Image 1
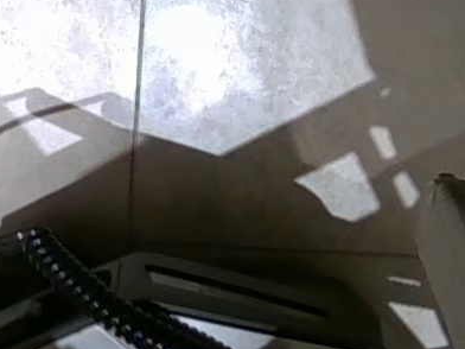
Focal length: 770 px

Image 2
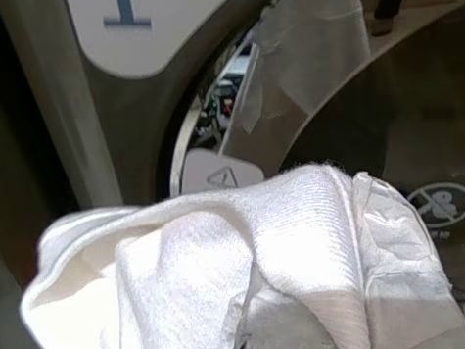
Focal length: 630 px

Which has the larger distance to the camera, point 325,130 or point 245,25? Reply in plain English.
That's point 325,130.
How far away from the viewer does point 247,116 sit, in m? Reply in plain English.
It's 0.387 m away.
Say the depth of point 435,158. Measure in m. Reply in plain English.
Approximately 0.433 m.
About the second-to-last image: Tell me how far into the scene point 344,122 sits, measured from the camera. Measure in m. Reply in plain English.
Roughly 0.681 m.
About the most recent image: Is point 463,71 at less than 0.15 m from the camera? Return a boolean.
False
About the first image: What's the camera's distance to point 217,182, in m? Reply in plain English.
Roughly 0.686 m.
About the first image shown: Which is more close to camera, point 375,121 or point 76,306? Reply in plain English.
Point 76,306 is closer.
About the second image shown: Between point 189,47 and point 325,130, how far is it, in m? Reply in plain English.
About 0.106 m, straight-line.
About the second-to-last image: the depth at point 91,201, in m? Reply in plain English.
The depth is 0.678 m.
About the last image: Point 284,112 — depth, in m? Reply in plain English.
The camera is 0.387 m from point 284,112.
